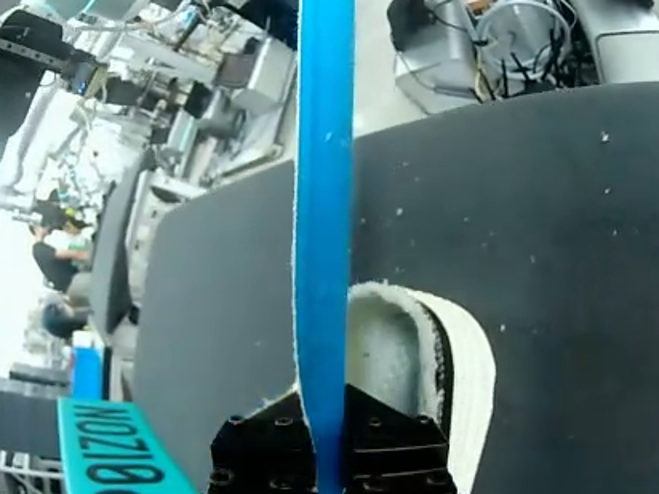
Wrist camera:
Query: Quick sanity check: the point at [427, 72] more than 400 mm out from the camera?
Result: Yep
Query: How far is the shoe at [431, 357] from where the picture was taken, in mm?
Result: Approx. 110 mm
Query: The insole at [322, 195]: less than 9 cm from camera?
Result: Yep
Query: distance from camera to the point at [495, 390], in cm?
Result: Approx. 13.2 cm
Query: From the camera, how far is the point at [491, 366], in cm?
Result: Approx. 13.2 cm
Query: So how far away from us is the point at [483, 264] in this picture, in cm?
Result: Approx. 15.4 cm
